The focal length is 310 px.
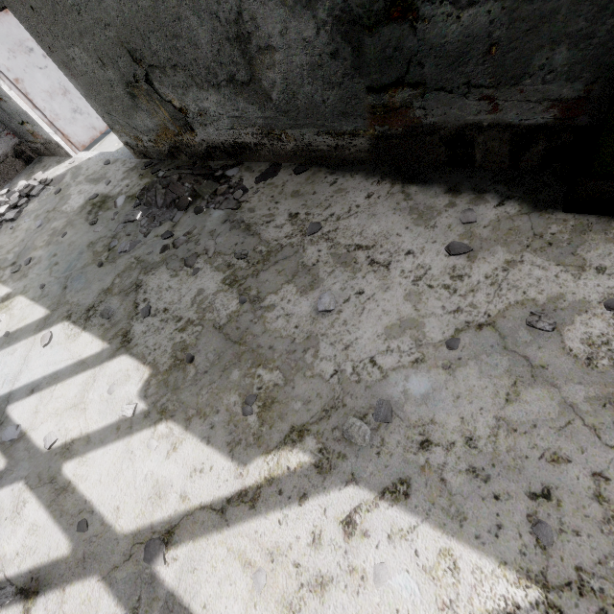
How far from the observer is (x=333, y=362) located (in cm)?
242

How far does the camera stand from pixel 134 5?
10.3 feet

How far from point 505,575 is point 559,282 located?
1.84 m

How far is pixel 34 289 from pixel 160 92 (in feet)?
10.8

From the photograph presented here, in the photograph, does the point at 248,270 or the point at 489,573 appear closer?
the point at 489,573

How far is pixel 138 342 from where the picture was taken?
322cm

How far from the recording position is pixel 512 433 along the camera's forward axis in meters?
1.83

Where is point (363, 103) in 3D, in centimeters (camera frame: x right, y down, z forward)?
(54, -195, 294)

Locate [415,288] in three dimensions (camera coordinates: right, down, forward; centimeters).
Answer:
(90, -15, 253)

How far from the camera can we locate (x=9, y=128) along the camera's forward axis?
7.06 metres

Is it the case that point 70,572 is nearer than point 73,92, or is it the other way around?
point 70,572

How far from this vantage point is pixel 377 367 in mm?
2291

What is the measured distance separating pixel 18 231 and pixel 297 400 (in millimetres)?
6584

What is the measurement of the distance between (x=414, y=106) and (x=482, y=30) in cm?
68

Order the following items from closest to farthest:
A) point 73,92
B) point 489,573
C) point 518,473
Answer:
point 489,573
point 518,473
point 73,92

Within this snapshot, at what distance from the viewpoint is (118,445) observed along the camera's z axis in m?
2.65

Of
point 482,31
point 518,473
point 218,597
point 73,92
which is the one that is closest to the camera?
point 518,473

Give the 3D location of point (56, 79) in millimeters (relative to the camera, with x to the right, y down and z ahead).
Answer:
(-5028, -4566, 6152)

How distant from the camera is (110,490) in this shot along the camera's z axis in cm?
246

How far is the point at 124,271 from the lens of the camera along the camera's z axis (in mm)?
3969

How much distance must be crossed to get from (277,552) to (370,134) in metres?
3.64

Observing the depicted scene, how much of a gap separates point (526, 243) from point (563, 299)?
55cm

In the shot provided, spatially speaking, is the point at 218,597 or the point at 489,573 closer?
the point at 489,573
